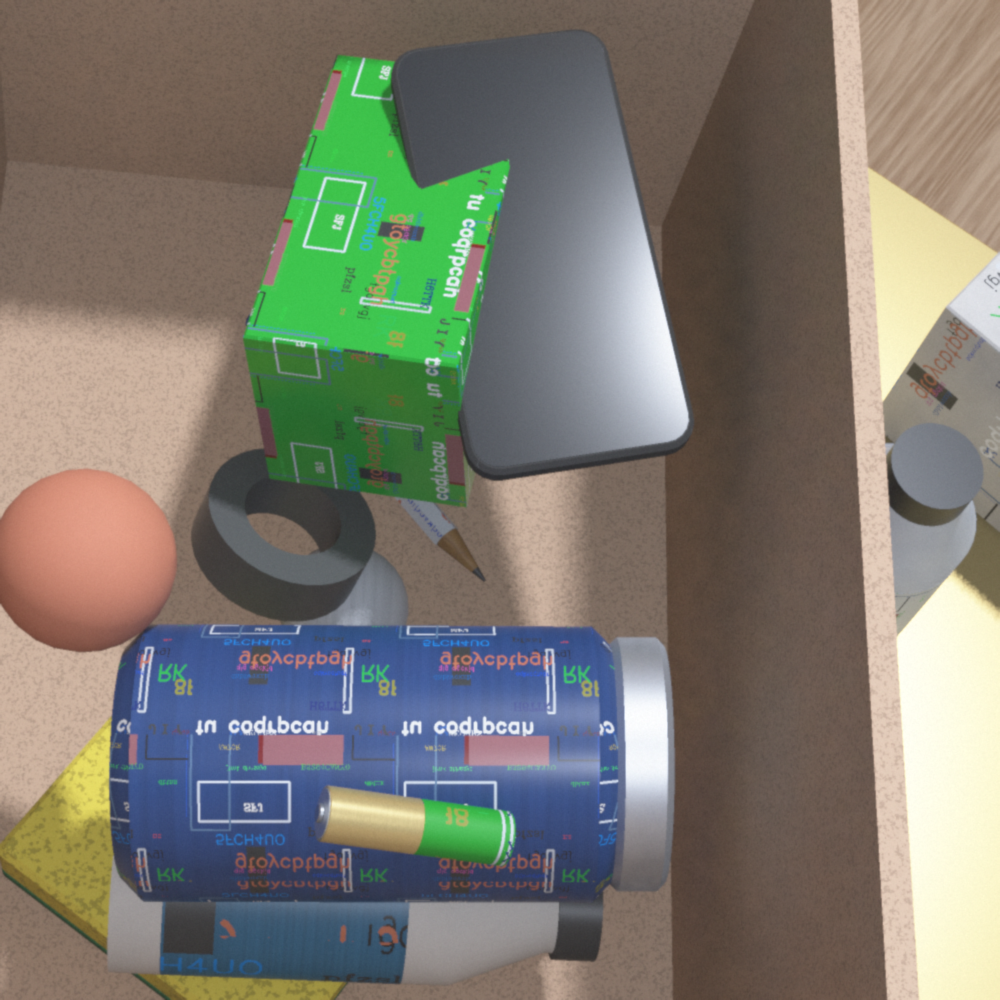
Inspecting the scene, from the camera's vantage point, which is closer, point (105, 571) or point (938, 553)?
point (105, 571)

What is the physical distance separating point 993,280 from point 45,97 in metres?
0.34

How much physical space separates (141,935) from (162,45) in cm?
30.1

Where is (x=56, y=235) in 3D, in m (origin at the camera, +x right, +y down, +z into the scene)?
(-0.160, -0.096, 0.813)

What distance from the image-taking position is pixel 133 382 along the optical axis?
793mm

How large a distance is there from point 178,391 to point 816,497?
0.28 metres

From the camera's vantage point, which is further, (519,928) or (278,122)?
(278,122)

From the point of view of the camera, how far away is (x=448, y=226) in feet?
2.22

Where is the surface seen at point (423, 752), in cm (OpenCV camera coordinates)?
(-2.0, 6.6, 58.9)

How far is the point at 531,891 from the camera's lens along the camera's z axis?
0.61 meters

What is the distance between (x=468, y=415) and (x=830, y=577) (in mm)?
129

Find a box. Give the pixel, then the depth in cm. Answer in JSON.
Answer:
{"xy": [371, 306], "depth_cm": 66.0}

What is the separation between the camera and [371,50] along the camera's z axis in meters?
0.76

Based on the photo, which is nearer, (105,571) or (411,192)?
(105,571)

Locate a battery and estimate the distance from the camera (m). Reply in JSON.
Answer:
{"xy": [414, 826], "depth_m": 0.569}

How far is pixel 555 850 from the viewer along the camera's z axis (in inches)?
23.39

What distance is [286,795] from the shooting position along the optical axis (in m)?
0.59

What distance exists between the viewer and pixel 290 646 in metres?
0.61

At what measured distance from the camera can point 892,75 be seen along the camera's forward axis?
184.1 centimetres
